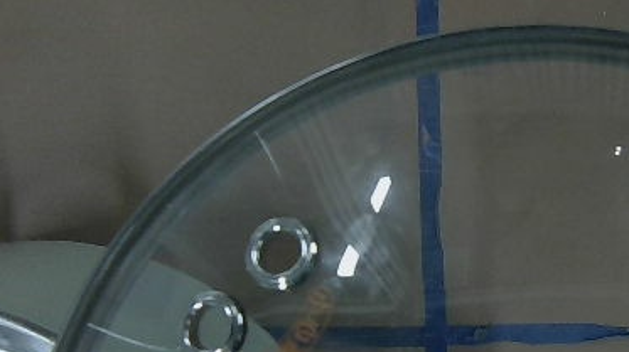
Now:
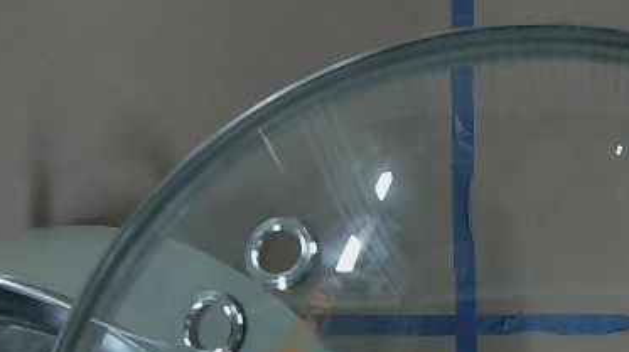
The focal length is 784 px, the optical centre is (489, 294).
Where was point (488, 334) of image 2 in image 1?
[457, 345]
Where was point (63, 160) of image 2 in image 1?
[25, 174]
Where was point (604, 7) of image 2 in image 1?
[570, 15]
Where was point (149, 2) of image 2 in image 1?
[109, 13]
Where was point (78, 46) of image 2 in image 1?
[38, 58]
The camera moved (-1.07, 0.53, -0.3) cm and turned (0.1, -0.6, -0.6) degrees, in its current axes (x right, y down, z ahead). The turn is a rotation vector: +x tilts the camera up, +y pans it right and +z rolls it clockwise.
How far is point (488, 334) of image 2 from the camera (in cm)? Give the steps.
In image 1: (457, 345)
Lens distortion: small
With the camera's turn undone = (457, 345) rotated by (-0.1, 0.6, 0.6) degrees = (465, 346)
Parallax in x = 465 - 488 = -23 px
Pixels from centre = 465 - 489 = -24 px
Depth = (focal length · move right - pixels from centre · move ahead) / parallax = (784 · (-1.07) - (-24) · (-0.3)) / (-23) = (-838.88 - 7.2) / (-23) = -846.08 / (-23) = 36.8 cm
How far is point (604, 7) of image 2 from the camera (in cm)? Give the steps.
In image 1: (570, 15)
Lens distortion: small
With the camera's turn undone = (570, 15) rotated by (-0.1, 0.6, 0.6) degrees = (581, 17)
Parallax in x = 581 - 604 = -23 px
Pixels from centre = 581 - 489 = 92 px
Depth = (focal length · move right - pixels from centre · move ahead) / parallax = (784 · (-1.07) - 92 · (-0.3)) / (-23) = (-838.88 - (-27.6)) / (-23) = -811.28 / (-23) = 35.3 cm
